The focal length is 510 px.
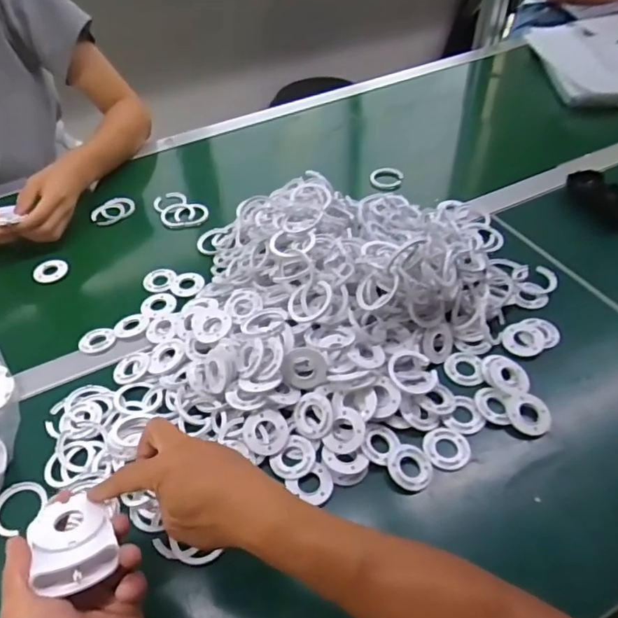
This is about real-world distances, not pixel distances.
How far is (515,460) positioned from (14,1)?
92.5cm

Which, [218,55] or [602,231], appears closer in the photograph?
[602,231]

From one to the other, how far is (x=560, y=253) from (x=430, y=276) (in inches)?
20.14

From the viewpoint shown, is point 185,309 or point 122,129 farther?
point 122,129

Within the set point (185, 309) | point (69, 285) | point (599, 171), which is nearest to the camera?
point (185, 309)

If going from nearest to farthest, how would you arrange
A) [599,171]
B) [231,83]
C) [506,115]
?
[599,171]
[506,115]
[231,83]

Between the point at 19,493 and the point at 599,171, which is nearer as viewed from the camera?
the point at 19,493

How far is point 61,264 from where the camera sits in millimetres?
694

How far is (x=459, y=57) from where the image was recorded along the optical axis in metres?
1.219

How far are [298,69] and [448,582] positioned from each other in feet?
6.987

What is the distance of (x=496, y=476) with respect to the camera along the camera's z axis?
48.8 cm

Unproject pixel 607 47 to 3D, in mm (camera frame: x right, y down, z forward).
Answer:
(596, -523, 1085)

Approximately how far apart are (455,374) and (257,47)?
6.428 ft

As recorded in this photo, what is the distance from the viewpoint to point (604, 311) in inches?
24.76

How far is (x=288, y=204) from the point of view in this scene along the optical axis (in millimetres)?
600

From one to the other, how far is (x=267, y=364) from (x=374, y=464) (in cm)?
14.3

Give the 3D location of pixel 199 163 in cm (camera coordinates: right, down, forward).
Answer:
(-44.0, -57.7, 204.4)

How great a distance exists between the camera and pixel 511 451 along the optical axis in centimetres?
50.4

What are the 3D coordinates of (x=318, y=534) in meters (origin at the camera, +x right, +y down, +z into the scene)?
(0.006, 0.143, 0.316)

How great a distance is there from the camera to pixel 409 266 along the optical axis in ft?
1.762

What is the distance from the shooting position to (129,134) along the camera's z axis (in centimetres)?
86.2

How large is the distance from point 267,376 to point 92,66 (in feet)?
2.218

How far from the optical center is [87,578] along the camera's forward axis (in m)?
0.333
